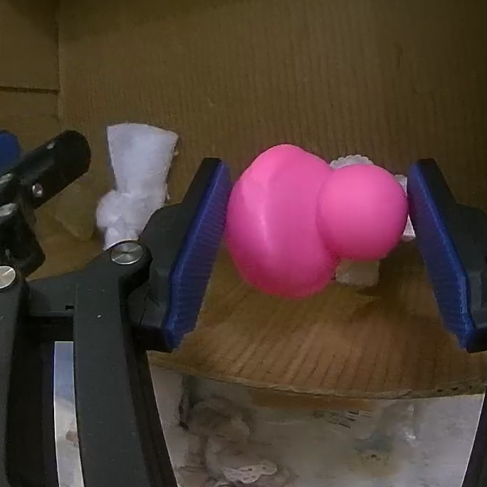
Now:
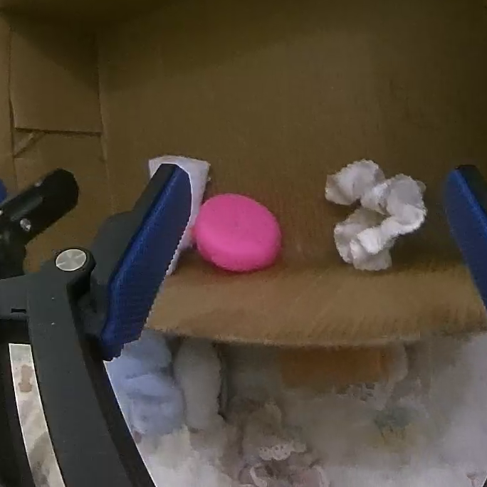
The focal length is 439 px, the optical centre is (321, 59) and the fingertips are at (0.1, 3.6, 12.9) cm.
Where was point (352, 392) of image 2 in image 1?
[331, 417]
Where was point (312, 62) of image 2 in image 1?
[305, 19]
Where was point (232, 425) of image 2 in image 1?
[194, 434]
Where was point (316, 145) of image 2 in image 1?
[302, 119]
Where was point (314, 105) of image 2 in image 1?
[304, 71]
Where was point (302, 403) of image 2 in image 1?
[273, 423]
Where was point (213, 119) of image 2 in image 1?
[183, 83]
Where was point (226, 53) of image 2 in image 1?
[205, 4]
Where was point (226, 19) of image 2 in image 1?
out of view
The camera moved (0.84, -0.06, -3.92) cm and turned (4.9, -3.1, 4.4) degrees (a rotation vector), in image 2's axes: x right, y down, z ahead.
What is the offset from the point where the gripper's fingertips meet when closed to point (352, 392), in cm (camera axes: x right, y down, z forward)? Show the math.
Same point in image 1: (331, 417)
Lens distortion: too large to triangulate
Estimated depth: about 15.7 cm
Right of the camera: about 1.4 cm
Down from the camera: about 15.1 cm
From the fingertips = (right, down, depth) - fingertips = (1.4, 15.1, 15.7) - (0.1, 3.6, 12.9) = (1.3, 11.5, 2.8) cm
Would the fingertips close on that exact spot? no
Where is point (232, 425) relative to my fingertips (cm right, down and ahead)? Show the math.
Same point in image 1: (194, 434)
Lens distortion: too large to triangulate
Estimated depth: about 17.3 cm
Right of the camera: about -4.8 cm
Down from the camera: about 19.8 cm
From the fingertips = (right, down, depth) - fingertips = (-4.8, 19.8, 17.3) - (0.1, 3.6, 12.9) = (-4.9, 16.2, 4.4) cm
Would the fingertips close on that exact spot? no
